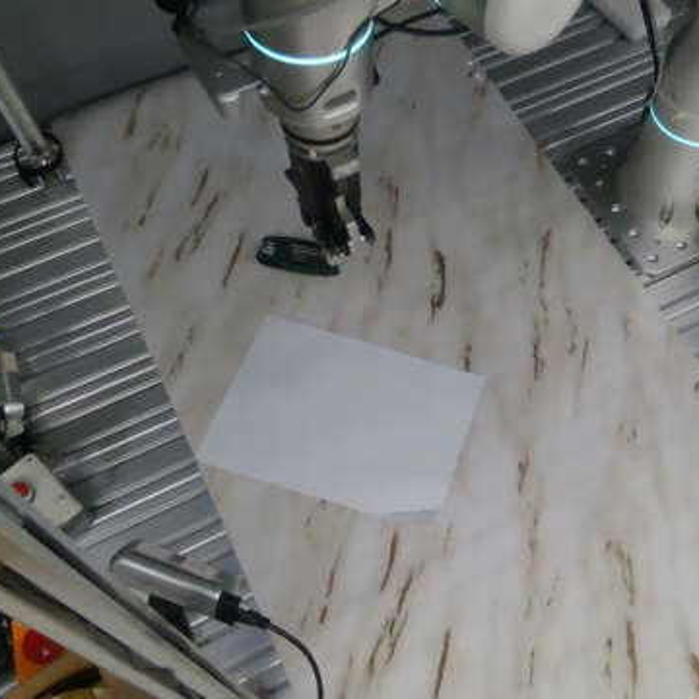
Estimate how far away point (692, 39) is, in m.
0.980
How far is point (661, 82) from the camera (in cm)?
106.0
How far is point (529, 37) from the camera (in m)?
0.651
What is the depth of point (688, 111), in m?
1.046
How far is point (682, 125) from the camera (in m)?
1.067
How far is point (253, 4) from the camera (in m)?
0.643
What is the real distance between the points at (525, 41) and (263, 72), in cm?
21.1
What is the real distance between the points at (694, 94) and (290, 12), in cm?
54.5
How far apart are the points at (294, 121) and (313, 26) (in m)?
0.104
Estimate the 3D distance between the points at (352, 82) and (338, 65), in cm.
2.4
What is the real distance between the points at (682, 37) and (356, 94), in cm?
44.4
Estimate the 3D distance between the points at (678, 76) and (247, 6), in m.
0.546
